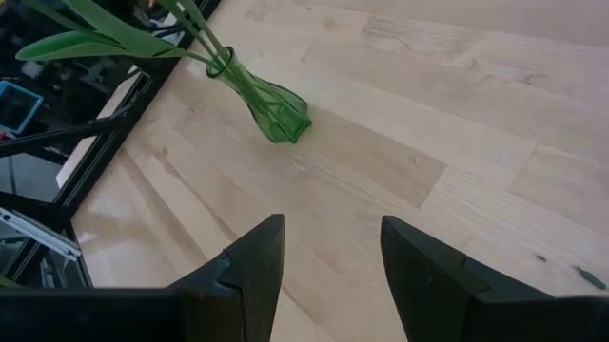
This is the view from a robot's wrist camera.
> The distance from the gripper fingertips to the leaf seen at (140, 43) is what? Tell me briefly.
Close to 203 mm.
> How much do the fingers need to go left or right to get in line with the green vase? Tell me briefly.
Maybe 41 mm left.
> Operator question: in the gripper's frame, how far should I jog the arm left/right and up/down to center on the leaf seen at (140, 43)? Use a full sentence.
It's 129 mm left and 66 mm up in the gripper's frame.
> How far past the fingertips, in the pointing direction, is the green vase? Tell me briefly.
About 251 mm.
